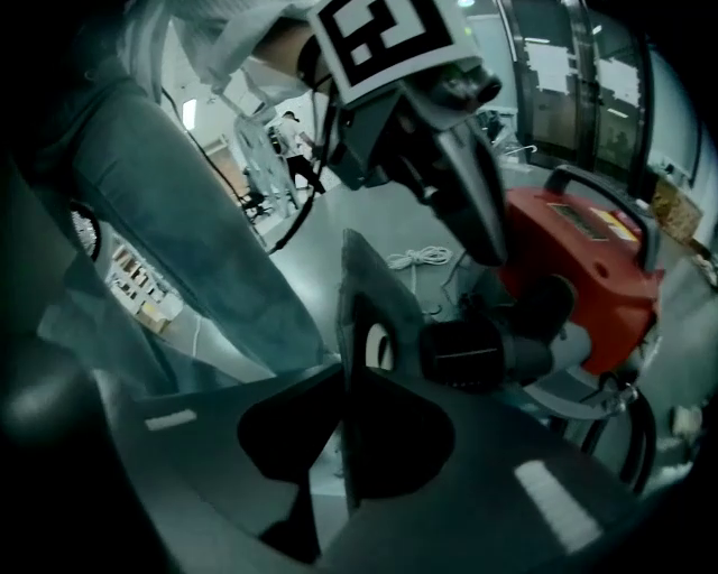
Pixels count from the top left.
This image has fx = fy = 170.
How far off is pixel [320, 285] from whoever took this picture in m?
0.827
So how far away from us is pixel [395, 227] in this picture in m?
0.997
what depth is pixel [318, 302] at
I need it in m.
0.752
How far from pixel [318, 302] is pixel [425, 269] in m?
0.490
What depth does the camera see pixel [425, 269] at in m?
0.673
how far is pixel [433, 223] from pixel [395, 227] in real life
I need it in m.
0.228
